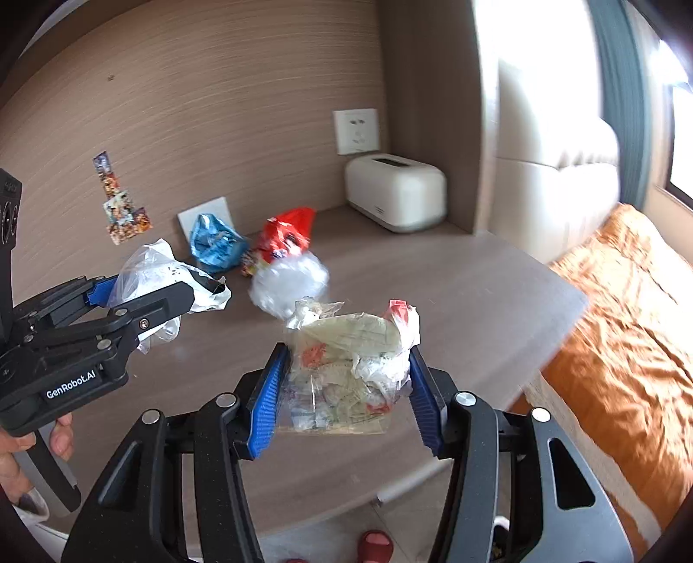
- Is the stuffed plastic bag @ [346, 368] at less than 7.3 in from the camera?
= yep
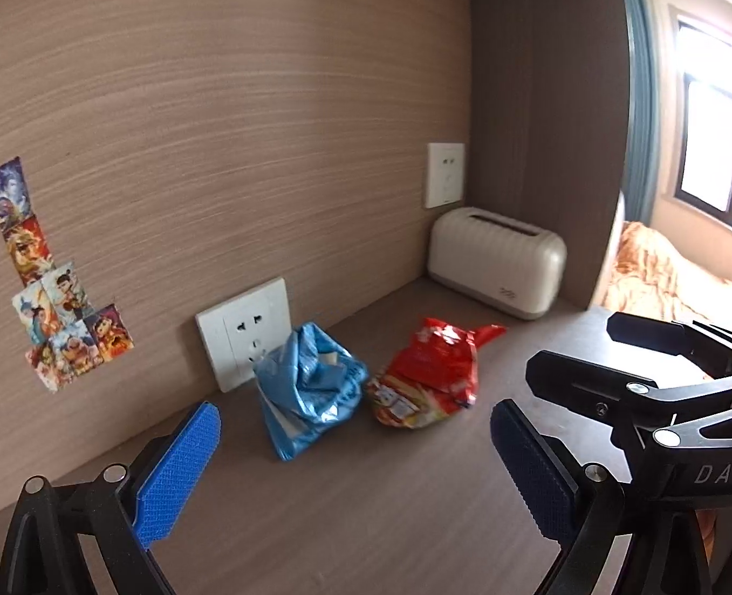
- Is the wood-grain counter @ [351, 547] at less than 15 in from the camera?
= yep
